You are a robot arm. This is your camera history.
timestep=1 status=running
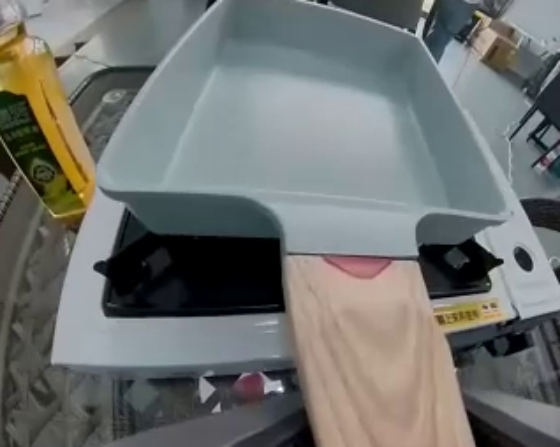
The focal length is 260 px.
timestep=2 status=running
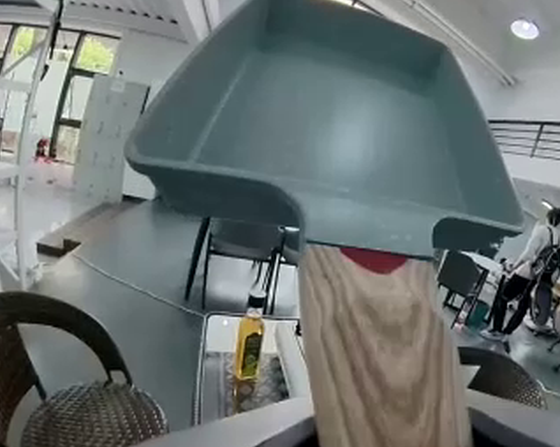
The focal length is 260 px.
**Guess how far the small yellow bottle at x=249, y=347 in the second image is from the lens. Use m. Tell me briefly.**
Approximately 0.53 m.

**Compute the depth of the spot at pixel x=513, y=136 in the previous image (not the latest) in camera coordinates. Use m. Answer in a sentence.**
The depth is 1.60 m.

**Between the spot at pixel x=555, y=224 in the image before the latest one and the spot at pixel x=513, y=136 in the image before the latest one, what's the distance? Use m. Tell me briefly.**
About 1.89 m.

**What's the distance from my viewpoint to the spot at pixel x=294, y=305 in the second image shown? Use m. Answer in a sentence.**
That's 2.22 m.

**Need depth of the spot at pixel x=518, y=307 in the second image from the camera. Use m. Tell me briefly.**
Roughly 1.89 m from the viewpoint.

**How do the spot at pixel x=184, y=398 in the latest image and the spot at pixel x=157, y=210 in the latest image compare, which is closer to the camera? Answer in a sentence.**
It looks like the spot at pixel x=184, y=398 in the latest image is nearer.

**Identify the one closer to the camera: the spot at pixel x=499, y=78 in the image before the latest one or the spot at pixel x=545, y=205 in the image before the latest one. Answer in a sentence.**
The spot at pixel x=545, y=205 in the image before the latest one is nearer the lens.

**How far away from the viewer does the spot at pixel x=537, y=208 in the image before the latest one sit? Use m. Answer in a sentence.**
That's 0.42 m.

